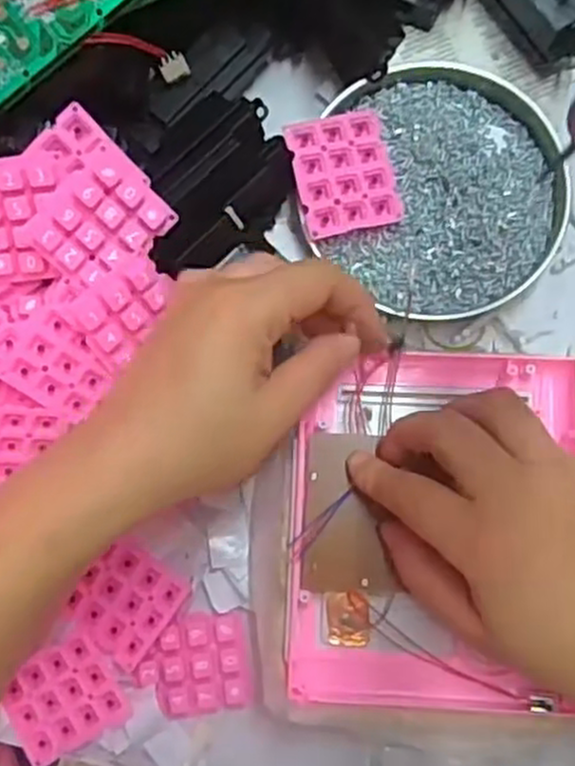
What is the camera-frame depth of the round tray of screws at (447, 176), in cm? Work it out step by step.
Opposite edges: (307, 237), (563, 235)
Physical span across the view ≈ 13.5 cm
Span in the image = √((563 - 307)² + (237 - 235)²) = 256 px
Focal length ≈ 740 px
Distance from the camera = focal length × physical span / span in the image = 740 × 13.5 / 256 = 39.0 cm
